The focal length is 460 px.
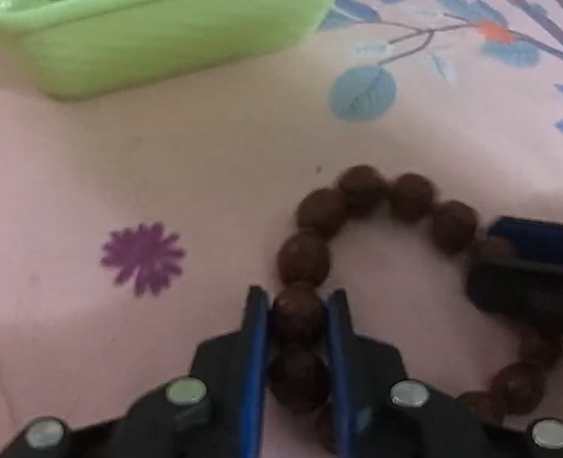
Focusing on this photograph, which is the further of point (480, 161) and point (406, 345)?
point (480, 161)

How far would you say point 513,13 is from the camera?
241 mm

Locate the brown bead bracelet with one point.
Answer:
(367, 193)

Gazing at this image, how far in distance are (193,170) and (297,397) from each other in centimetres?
8.5

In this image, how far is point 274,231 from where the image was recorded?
0.146 meters

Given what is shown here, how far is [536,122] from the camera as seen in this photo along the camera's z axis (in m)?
0.185

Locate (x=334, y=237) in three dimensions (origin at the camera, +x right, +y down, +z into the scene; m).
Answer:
(0.017, 0.003, 0.145)

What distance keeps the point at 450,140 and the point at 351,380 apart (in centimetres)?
12.1

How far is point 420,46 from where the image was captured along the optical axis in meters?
0.208

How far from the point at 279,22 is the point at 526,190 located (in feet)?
0.400

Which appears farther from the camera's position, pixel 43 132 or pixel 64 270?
pixel 43 132

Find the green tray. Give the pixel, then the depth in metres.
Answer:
(169, 39), 0.161 metres

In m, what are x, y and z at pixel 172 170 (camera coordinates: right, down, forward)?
(-0.038, -0.020, 0.156)

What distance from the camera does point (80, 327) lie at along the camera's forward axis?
124 mm

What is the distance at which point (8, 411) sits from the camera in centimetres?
10.8

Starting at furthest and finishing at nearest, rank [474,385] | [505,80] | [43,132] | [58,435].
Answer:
[505,80] → [43,132] → [474,385] → [58,435]

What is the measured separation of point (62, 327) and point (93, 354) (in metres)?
0.013

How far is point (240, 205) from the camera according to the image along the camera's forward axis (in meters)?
0.150

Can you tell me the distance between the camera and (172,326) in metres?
0.127
